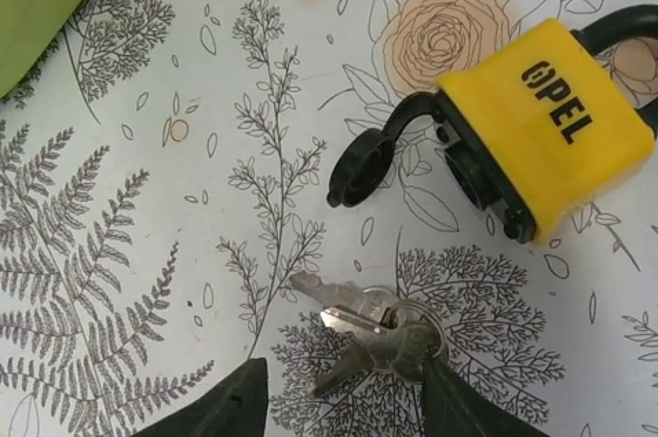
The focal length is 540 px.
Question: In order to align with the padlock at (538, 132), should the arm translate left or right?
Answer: right

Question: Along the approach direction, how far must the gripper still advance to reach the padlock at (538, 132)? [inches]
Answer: 1.2

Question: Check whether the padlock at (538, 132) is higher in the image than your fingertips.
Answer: yes

